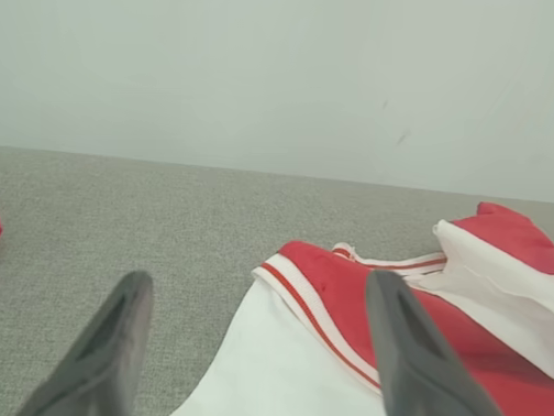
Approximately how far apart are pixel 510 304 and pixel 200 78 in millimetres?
435

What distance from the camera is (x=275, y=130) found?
2.064ft

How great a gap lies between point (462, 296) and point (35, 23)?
0.500 metres

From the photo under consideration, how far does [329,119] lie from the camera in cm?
63.3

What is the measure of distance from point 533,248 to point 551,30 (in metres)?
0.412

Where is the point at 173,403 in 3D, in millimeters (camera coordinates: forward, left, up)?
(214, 43, -82)

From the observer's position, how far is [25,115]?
1.923 feet

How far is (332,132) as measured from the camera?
64.0 centimetres

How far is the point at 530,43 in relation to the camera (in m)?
0.630

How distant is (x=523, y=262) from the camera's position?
294 mm

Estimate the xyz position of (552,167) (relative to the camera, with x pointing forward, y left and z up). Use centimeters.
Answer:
(69.5, -34.6, 4.9)

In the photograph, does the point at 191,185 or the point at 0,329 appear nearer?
the point at 0,329

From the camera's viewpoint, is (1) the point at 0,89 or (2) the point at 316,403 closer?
(2) the point at 316,403

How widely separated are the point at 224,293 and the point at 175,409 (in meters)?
0.084

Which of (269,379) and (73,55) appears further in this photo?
(73,55)

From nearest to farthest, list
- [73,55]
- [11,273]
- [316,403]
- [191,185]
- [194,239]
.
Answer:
1. [316,403]
2. [11,273]
3. [194,239]
4. [191,185]
5. [73,55]

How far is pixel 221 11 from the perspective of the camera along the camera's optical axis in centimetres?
57.4

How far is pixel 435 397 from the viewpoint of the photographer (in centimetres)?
7.8

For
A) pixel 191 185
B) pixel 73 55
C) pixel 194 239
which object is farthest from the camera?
pixel 73 55

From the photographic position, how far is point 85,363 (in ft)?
0.268

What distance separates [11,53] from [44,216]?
0.314 m

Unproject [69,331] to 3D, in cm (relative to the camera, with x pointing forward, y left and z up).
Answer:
(23.8, 9.6, -5.7)

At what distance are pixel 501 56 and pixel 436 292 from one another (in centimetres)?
45.1
